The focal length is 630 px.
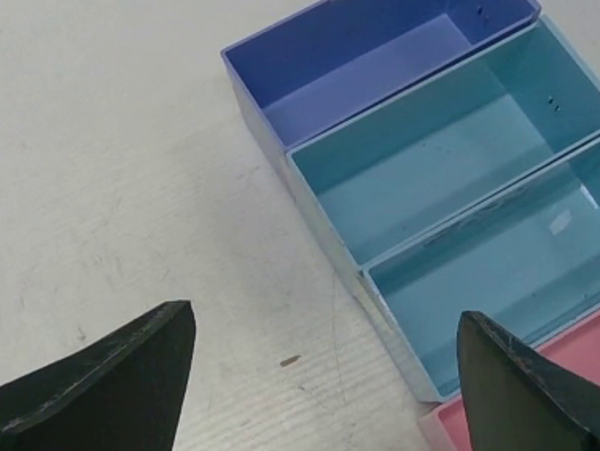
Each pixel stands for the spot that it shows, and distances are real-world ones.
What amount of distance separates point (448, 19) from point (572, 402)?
388 millimetres

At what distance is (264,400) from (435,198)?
160 millimetres

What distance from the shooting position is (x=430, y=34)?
1.401 feet

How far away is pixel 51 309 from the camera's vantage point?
384 millimetres

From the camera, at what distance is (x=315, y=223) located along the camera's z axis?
352 mm

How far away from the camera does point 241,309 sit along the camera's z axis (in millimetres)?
376

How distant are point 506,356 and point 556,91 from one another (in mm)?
296

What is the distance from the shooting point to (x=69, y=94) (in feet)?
1.422

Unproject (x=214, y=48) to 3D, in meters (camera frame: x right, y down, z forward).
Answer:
(-0.058, -0.121, 0.439)

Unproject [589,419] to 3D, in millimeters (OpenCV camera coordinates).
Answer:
(38, 25, 78)

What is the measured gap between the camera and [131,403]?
0.110 meters

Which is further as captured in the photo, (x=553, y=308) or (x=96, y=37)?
(x=96, y=37)

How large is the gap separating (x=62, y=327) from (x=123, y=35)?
20.4 centimetres

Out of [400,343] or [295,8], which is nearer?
[400,343]

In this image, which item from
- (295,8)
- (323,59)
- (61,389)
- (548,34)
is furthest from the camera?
(295,8)

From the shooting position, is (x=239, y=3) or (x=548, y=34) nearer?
(x=548, y=34)

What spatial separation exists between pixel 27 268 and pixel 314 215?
0.184 m

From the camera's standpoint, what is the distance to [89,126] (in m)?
0.424

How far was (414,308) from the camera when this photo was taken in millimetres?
364

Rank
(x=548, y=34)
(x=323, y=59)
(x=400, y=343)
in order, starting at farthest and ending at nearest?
(x=323, y=59) → (x=548, y=34) → (x=400, y=343)

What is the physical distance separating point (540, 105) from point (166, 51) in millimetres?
251

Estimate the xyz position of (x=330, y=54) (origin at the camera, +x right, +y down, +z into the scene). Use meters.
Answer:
(0.020, -0.109, 0.405)

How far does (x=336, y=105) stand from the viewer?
0.413 m
